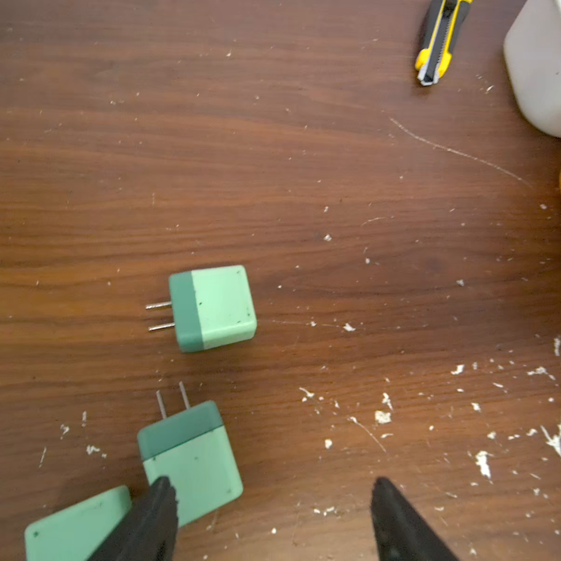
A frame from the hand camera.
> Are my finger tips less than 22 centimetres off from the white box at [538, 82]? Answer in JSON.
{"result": false}
